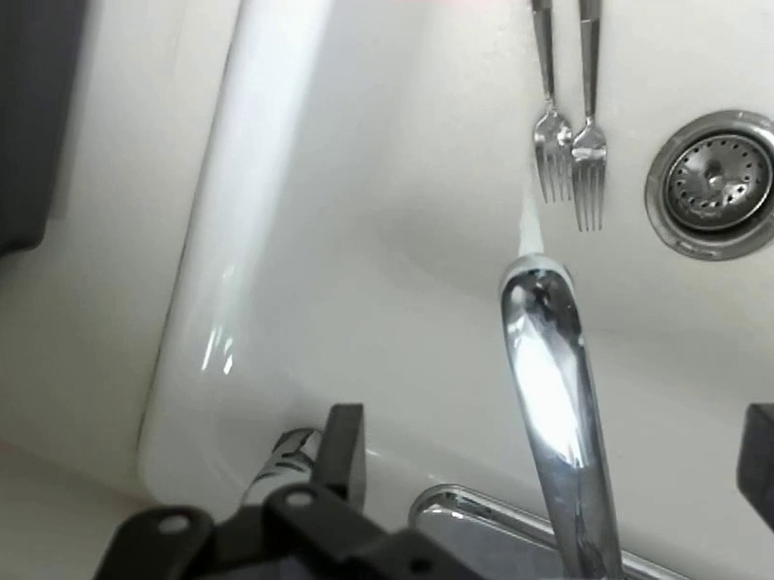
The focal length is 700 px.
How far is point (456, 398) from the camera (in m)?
0.486
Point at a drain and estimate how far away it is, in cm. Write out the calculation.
Pixel: (725, 180)
Endpoints: (691, 122), (755, 249)
Apparent size = √((755 - 691)² + (249 - 122)²) = 142 px
Physical size ≈ 11.5 cm
Depth = focal length × physical size / apparent size = 700 × 11.5 / 142 = 56.7 cm
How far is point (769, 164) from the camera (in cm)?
54.8
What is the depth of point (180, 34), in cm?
38.4
